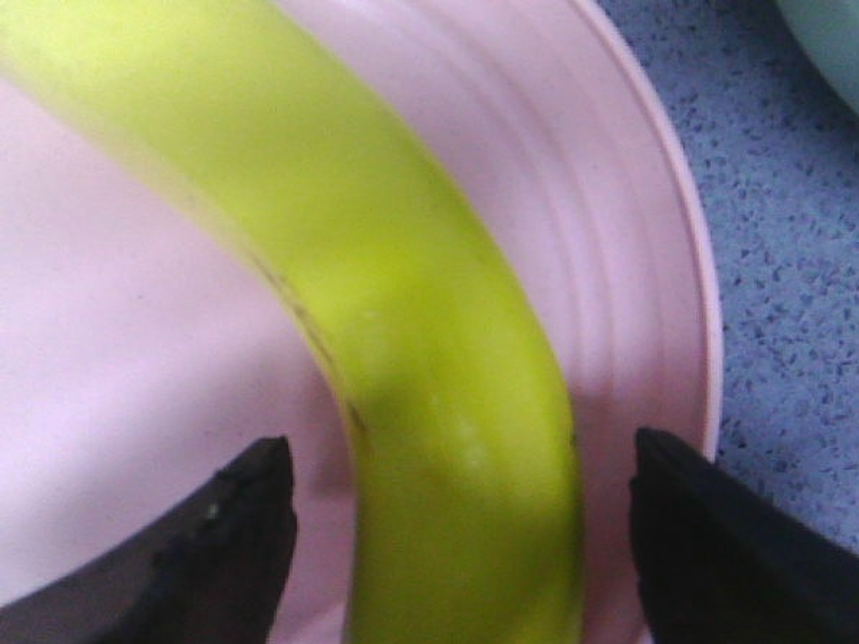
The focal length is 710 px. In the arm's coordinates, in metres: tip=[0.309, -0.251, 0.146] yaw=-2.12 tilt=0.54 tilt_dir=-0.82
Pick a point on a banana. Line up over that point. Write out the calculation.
Banana: at (212, 97)
Where the gripper would land: (459, 519)
Gap right in the image ≈ -0.042 m
Gap up in the image ≈ 0.060 m
Image right, in the arm's axes = (cos(yaw), sin(yaw)) = (cos(-2.12), sin(-2.12)) = (-0.522, -0.853)
Image up, in the arm's axes = (-sin(yaw), cos(yaw)) = (0.853, -0.522)
Move = gap right × image right + gap up × image up = -0.042 × (-0.522, -0.853) + 0.060 × (0.853, -0.522) = (0.073, 0.005) m
Target = tip + move = (0.309, -0.251) + (0.073, 0.005) = (0.382, -0.246) m
Distance to move = √(0.073² + 0.005²) = 0.073 m
Lined up before moving (within 0.02 m)? 0.073 ≥ 0.02, so no
